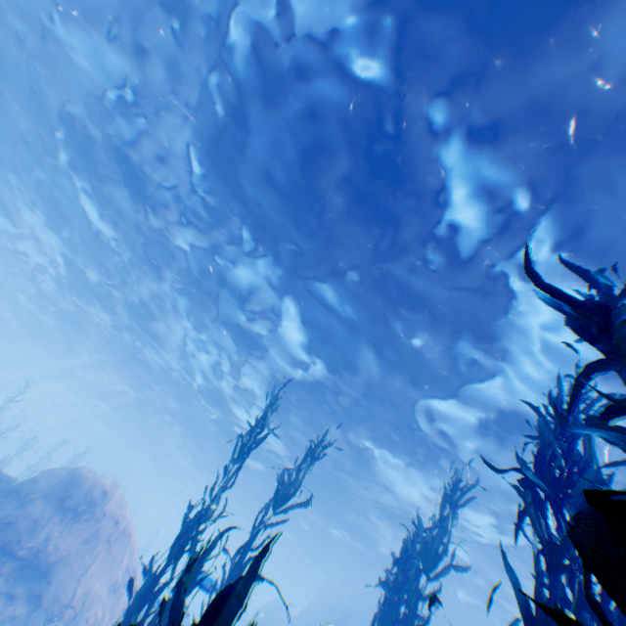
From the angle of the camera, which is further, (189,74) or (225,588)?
(189,74)

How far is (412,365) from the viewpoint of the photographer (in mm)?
11602

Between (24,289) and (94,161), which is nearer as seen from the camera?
(94,161)

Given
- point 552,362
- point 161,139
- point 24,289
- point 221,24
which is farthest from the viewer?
point 24,289

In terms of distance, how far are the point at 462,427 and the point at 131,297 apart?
746 inches

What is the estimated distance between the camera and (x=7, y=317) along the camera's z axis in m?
35.7

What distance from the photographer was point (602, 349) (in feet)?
6.98

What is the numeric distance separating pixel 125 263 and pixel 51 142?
240 inches

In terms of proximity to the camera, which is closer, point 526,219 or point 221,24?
point 526,219

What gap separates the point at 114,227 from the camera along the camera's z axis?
1575 centimetres

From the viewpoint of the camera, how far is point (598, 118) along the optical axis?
6.05 m

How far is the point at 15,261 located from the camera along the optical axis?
24.9 meters

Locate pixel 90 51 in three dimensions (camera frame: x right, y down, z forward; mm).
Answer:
(-7587, -8921, 10672)

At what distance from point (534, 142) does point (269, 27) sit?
686cm

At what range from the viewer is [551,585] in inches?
104

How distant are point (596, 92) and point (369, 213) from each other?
510 cm

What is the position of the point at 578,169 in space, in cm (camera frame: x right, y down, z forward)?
(558, -301, 658)

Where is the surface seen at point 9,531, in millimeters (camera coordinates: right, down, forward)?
(-10105, 7274, 10414)

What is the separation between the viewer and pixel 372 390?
528 inches

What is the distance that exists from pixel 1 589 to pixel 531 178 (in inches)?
753

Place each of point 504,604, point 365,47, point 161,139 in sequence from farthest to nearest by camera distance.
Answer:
point 504,604 > point 161,139 > point 365,47

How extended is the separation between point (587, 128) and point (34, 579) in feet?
65.9

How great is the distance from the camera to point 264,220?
36.6 feet
